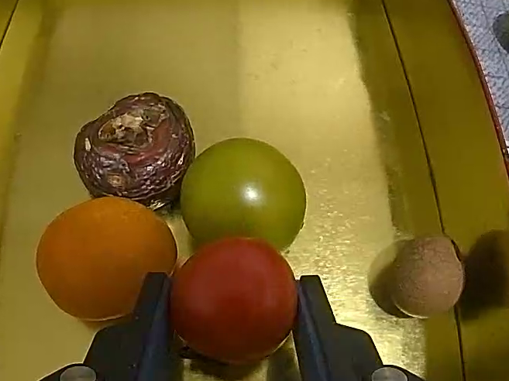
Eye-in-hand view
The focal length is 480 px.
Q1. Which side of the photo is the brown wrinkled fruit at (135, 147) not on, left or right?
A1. right

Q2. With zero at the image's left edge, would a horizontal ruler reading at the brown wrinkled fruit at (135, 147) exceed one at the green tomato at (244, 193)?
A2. no

